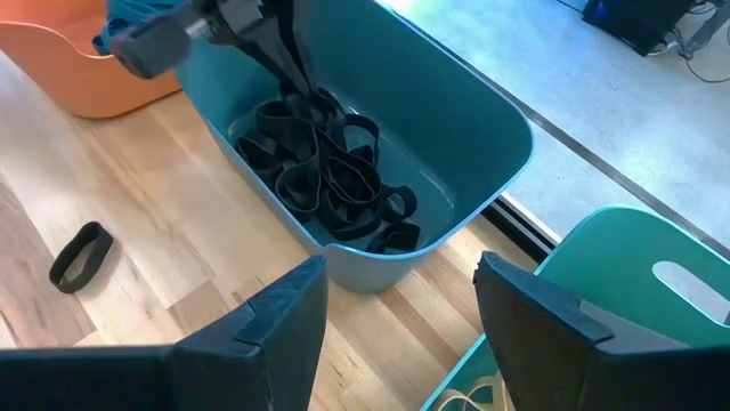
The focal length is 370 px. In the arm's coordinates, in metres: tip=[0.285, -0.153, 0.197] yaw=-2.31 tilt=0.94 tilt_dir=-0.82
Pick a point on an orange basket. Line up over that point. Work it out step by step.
Orange basket: at (51, 53)
Spot straight below the gripper: (352, 378)
Offset right in the picture ≈ -0.255 m
Offset up in the picture ≈ 0.216 m
Picture right, in the arm's axes = (cos(yaw), sin(yaw)) = (cos(-2.31), sin(-2.31)) = (-0.674, -0.739)
Picture up, in the arm's axes = (-sin(yaw), cos(yaw)) = (0.739, -0.674)
Move = offset right × picture right + offset up × picture up = -0.255 × (-0.674, -0.739) + 0.216 × (0.739, -0.674) = (0.331, 0.043) m
Goal = tip + move = (0.285, -0.153) + (0.331, 0.043) = (0.616, -0.110) m
Length of the move = √(0.331² + 0.043²) = 0.334 m
Lined up before moving (within 0.02 m)? 0.334 ≥ 0.02, so no
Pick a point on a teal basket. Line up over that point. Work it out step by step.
Teal basket: at (457, 135)
Spot straight below the gripper: (352, 378)
Offset right in the picture ≈ 0.086 m
Offset up in the picture ≈ 0.201 m
Picture right, in the arm's axes = (cos(yaw), sin(yaw)) = (cos(-2.31), sin(-2.31)) = (-0.674, -0.739)
Picture up, in the arm's axes = (-sin(yaw), cos(yaw)) = (0.739, -0.674)
Move = offset right × picture right + offset up × picture up = 0.086 × (-0.674, -0.739) + 0.201 × (0.739, -0.674) = (0.091, -0.199) m
Goal = tip + move = (0.285, -0.153) + (0.091, -0.199) = (0.376, -0.352) m
Length of the move = √(0.091² + (-0.199)²) = 0.219 m
Lined up before moving (within 0.02 m)? 0.219 ≥ 0.02, so no
